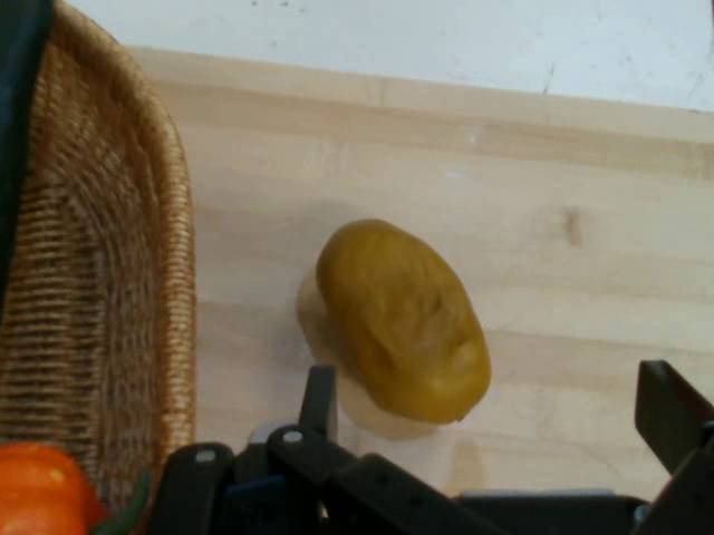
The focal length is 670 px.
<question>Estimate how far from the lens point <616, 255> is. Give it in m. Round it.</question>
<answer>0.34 m</answer>
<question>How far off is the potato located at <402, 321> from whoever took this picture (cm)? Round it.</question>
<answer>26 cm</answer>
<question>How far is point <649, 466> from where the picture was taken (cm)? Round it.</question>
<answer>30 cm</answer>
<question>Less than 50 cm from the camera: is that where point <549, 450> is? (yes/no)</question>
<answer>yes</answer>
